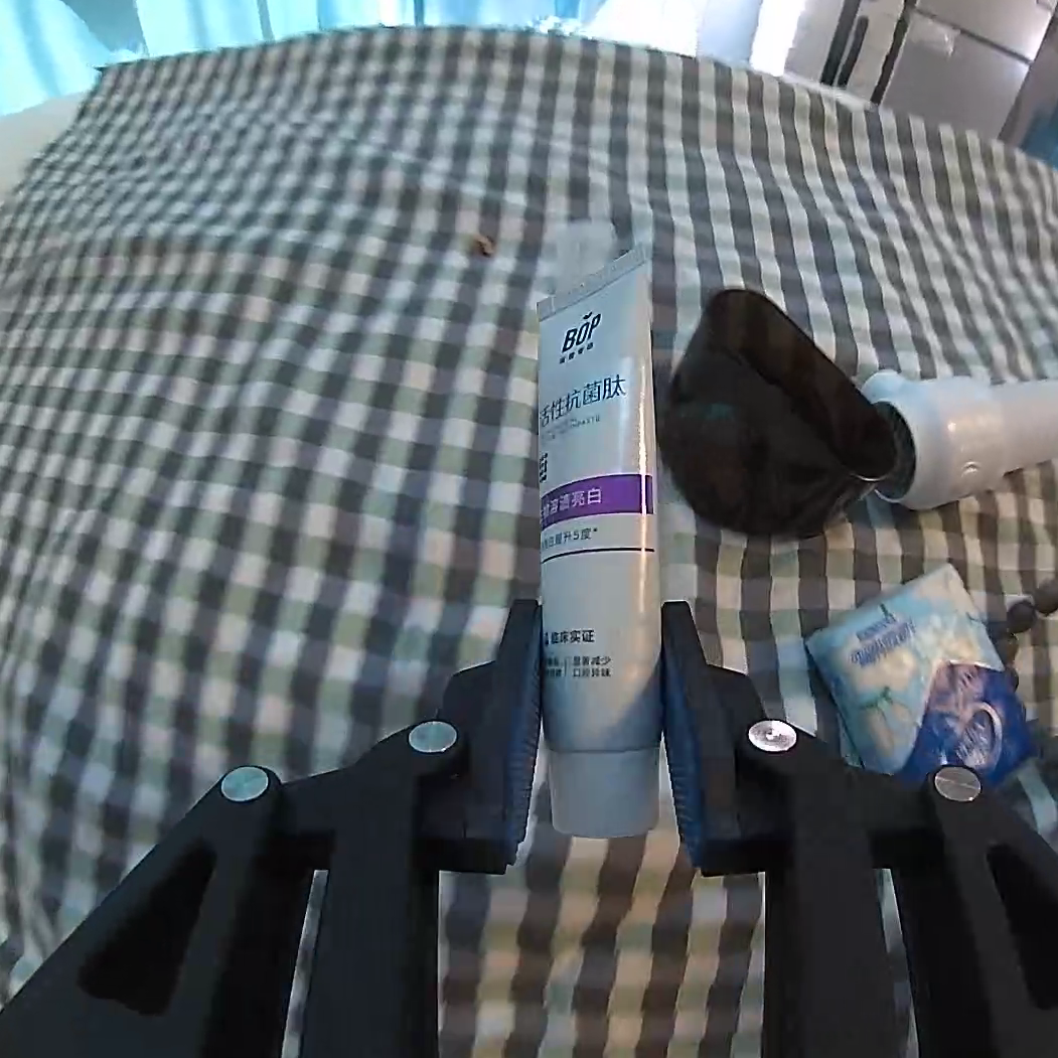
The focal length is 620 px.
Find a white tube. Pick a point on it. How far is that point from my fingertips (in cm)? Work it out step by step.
Where the fingertips would meet: pixel (595, 626), depth ≈ 13.1 cm
White tube: pixel (595, 358), depth ≈ 11.9 cm
Forward = object depth − fingertip depth = 11.9 − 13.1 = -1.2 cm
Right of the fingertips ≈ 0.0 cm
Down from the fingertips ≈ -5.5 cm
Straight-line distance = √(forward² + right² + down²) = √((-1.2)² + 0.0² + (-5.5)²) = 5.6 cm
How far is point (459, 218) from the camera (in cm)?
24.3
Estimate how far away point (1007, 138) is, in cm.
154.9
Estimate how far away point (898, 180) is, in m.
0.290
